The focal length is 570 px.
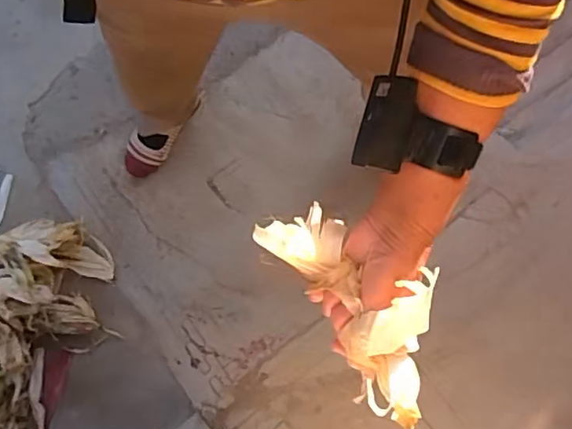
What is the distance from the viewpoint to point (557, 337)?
48.68 inches

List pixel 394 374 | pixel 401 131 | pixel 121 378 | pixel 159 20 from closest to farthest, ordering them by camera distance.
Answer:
pixel 401 131, pixel 394 374, pixel 159 20, pixel 121 378

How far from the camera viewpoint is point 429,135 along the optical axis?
1.411ft

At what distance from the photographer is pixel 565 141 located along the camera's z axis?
1.325 metres

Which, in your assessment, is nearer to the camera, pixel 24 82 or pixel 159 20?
pixel 159 20

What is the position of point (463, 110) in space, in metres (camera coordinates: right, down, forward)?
(0.128, -0.075, 0.418)

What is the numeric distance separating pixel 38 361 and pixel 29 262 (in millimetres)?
215

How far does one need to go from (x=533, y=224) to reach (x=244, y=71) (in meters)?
0.743

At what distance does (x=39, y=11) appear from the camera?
56.12 inches

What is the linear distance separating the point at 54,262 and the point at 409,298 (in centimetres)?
92.6

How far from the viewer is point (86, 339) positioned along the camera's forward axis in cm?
118.8

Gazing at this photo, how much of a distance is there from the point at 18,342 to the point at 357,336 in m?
0.906

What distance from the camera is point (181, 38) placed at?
0.711m

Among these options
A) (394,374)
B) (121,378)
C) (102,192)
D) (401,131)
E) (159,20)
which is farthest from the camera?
(102,192)

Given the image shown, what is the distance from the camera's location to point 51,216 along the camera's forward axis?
1.240 metres

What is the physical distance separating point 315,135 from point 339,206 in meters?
0.189

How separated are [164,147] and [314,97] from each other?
363mm

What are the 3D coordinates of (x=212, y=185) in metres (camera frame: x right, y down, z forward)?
(-0.168, -0.067, 1.311)

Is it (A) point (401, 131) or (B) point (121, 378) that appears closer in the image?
(A) point (401, 131)

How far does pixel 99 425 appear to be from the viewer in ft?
3.797

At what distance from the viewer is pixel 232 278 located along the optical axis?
125.3 cm

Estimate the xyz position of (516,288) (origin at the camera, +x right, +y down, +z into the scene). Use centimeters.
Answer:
(50.3, 16.2, 125.4)

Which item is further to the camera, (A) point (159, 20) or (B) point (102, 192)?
(B) point (102, 192)
